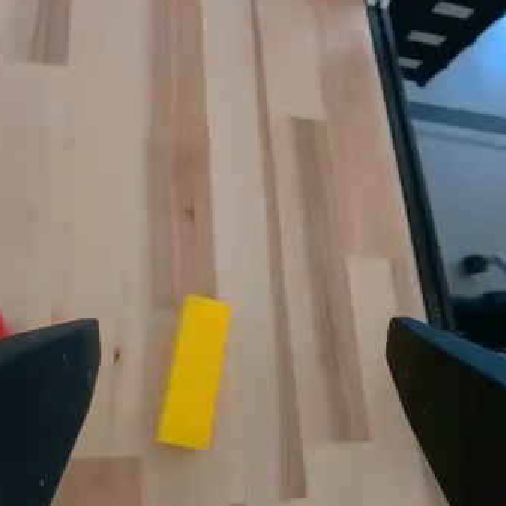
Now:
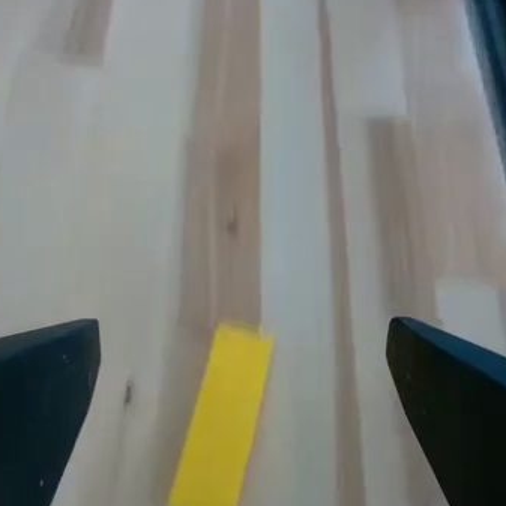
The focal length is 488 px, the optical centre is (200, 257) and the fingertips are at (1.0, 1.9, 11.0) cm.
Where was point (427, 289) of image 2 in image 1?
[340, 263]
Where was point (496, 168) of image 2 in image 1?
[391, 159]
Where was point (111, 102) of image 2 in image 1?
[79, 102]
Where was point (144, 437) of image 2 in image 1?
[132, 389]
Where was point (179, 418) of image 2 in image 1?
[159, 373]
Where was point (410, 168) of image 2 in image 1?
[327, 161]
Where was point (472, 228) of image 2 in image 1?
[372, 211]
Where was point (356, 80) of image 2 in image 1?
[284, 83]
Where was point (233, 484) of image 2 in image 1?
[206, 421]
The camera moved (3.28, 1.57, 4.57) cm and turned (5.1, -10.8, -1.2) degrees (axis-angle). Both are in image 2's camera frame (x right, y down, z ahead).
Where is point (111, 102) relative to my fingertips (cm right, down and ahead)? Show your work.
Same point in image 1: (79, 102)
Lens distortion: small
With the camera's turn undone = (79, 102) rotated by (-5.1, 10.8, 1.2) degrees = (178, 151)
Shift in x = 178 - 111 = 67 px
Pixels from centre = 178 - 200 = -22 px
Depth = (focal length * move right - pixels from centre * move ahead) / shift = (488 * 3.28 - (-22) * 4.57) / 67 = (1600.64 - (-100.54)) / 67 = 1701.18 / 67 = 25.4 cm
Right of the camera = (x - centre x) * depth / focal length = (111 - 200) * 25.4 / 488 = -4.6 cm
Down from the camera = (y - centre y) * depth / focal length = (102 - 257) * 25.4 / 488 = -8.1 cm
From the fingertips = (right, down, depth) - fingertips = (-4.6, -8.1, 25.4) - (1.0, 1.9, 11.0) = (-5.6, -10.0, 14.4) cm
Between the fingers? no
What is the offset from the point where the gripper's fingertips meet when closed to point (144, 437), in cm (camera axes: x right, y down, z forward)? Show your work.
Same point in image 1: (132, 389)
Lens distortion: small
With the camera's turn undone = (132, 389) rotated by (-5.1, 10.8, 1.2) degrees = (221, 435)
Shift in x = 221 - 144 = 77 px
Pixels from centre = 221 - 200 = 21 px
Depth = (focal length * move right - pixels from centre * move ahead) / shift = (488 * 3.28 - 21 * 4.57) / 77 = (1600.64 - 95.97) / 77 = 1504.67 / 77 = 19.5 cm
Right of the camera = (x - centre x) * depth / focal length = (144 - 200) * 19.5 / 488 = -2.2 cm
Down from the camera = (y - centre y) * depth / focal length = (437 - 257) * 19.5 / 488 = 7.2 cm
From the fingertips = (right, down, depth) - fingertips = (-2.2, 7.2, 19.5) - (1.0, 1.9, 11.0) = (-3.2, 5.3, 8.5) cm
Between the fingers? no
